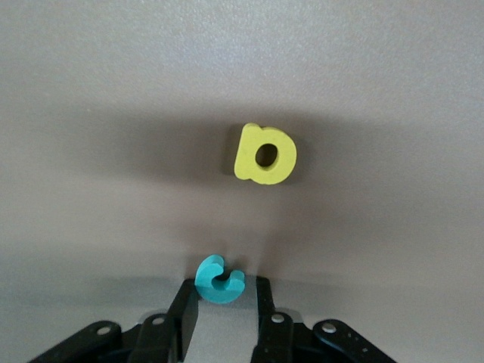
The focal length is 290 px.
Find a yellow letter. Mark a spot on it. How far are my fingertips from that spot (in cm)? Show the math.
Where the fingertips would meet: at (225, 295), depth ≈ 16.4 cm
Yellow letter: at (254, 136), depth ≈ 12.2 cm
Forward = object depth − fingertip depth = 12.2 − 16.4 = -4.2 cm
Right of the fingertips ≈ 1.5 cm
Down from the fingertips ≈ -8.2 cm
Straight-line distance = √(forward² + right² + down²) = √((-4.2)² + 1.5² + (-8.2)²) = 9.3 cm
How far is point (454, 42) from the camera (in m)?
0.12
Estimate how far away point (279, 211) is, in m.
0.14
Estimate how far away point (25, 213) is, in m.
0.14
